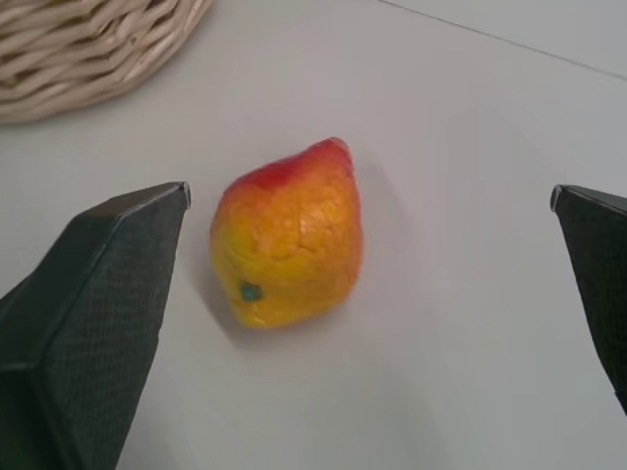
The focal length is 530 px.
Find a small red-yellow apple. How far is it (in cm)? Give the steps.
Pixel: (287, 237)
Edges: (262, 166), (325, 312)
Size in pixels = √((325 − 262)² + (312 − 166)²) = 159 px
Physical size ≈ 5.0 cm
Distance from the camera = focal length × physical size ÷ size in pixels = 530 × 5.0 ÷ 159 = 16.7 cm
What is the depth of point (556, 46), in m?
0.280
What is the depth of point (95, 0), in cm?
18.9
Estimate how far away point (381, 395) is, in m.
0.168
